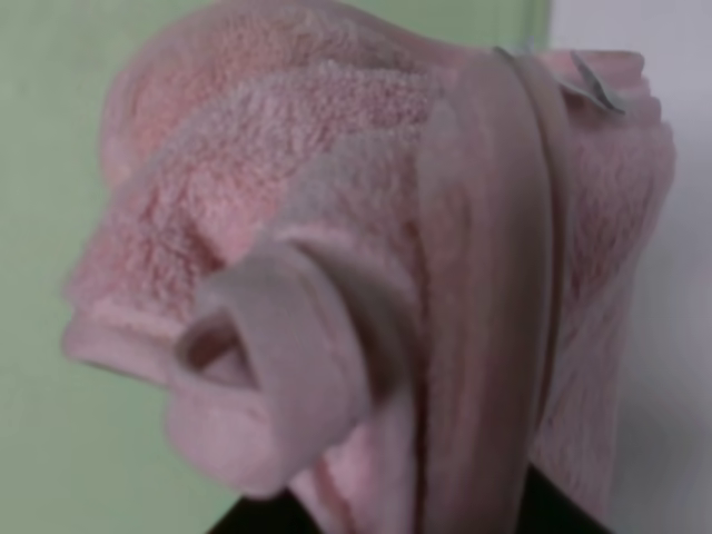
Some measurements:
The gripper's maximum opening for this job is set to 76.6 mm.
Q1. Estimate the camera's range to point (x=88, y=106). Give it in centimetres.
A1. 24.5 centimetres

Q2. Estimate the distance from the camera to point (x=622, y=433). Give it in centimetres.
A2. 27.3 centimetres

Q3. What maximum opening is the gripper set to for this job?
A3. 76.6 mm

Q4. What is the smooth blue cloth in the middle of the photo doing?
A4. The cloth is pink and fluffy, not smooth and blue; it's bunched up.

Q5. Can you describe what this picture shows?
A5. A soft pink cloth with folded edges fills most of the view, with dark gripper tips at the bottom edge and a pale green area and a white area behind it.

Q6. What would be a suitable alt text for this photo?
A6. A crumpled pink fluffy cloth seen close up over a pale green and white background.

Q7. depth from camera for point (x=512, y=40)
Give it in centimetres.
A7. 25.3 centimetres

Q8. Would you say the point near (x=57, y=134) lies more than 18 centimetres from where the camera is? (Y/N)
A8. Y

